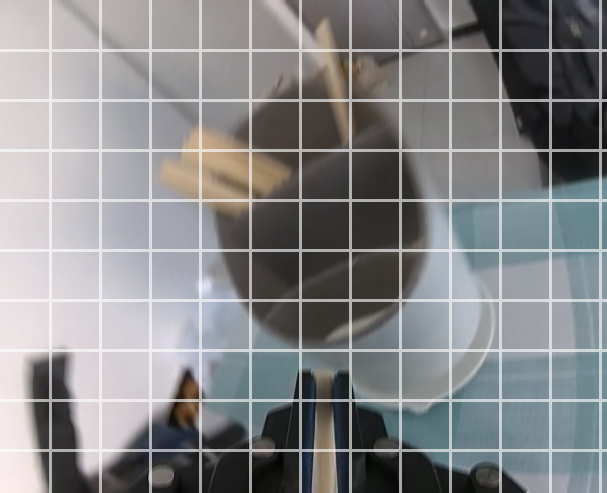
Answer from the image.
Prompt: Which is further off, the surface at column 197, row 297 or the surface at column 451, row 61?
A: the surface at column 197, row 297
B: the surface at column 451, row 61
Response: B

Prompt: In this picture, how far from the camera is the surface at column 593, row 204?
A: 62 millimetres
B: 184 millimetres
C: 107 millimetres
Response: B

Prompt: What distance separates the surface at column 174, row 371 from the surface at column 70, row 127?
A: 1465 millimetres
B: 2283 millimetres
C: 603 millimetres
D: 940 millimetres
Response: D

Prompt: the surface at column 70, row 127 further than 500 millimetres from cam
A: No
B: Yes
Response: B

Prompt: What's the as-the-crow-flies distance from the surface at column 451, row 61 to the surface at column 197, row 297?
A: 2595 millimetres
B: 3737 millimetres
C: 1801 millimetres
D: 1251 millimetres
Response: C

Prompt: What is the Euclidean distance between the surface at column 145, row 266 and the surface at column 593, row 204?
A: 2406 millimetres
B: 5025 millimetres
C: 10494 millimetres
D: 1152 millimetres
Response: D

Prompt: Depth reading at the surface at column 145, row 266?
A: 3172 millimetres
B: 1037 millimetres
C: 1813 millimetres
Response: B

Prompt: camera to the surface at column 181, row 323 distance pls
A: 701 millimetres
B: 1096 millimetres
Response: B

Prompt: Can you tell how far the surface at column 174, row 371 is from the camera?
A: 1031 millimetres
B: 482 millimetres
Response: A

